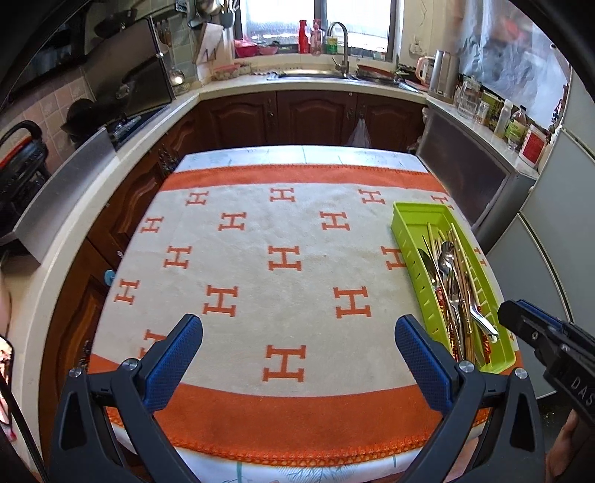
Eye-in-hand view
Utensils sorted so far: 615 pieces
Point (407, 96) or the counter at (180, 106), which one's closer?
the counter at (180, 106)

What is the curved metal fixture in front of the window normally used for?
Running water into the sink

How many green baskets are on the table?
One

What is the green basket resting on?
The green basket is resting on the table covered with a cloth.

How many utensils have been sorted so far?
So far, 615 pieces have been sorted.

Looking at this photo, what's the depth of point (469, 169) in millimetres? A rough figure will do.
~647 mm

